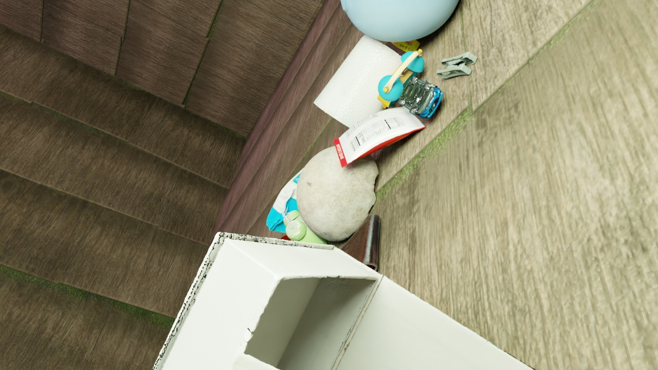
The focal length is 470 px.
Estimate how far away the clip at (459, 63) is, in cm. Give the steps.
Endpoints: (438, 70), (474, 64)
Physical size ≈ 5.4 cm
Apparent size = √((474 - 438)² + (70 - 64)²) = 36 px
Distance = focal length · physical size / apparent size = 470 · 5.4 / 36 = 70.5 cm
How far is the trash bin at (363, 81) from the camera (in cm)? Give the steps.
Endpoints: (390, 48), (336, 120)
Physical size ≈ 17.7 cm
Apparent size = √((390 - 336)² + (120 - 48)²) = 90 px
Distance = focal length · physical size / apparent size = 470 · 17.7 / 90 = 92.4 cm
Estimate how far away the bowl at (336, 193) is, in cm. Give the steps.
Endpoints: (333, 146), (333, 241)
Physical size ≈ 16.9 cm
Apparent size = 241 - 146 = 95 px
Distance = focal length · physical size / apparent size = 470 · 16.9 / 95 = 83.6 cm
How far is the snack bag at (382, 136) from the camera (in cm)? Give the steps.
Endpoints: (337, 153), (415, 115)
Physical size ≈ 14.5 cm
Apparent size = √((415 - 337)² + (153 - 115)²) = 87 px
Distance = focal length · physical size / apparent size = 470 · 14.5 / 87 = 78.3 cm
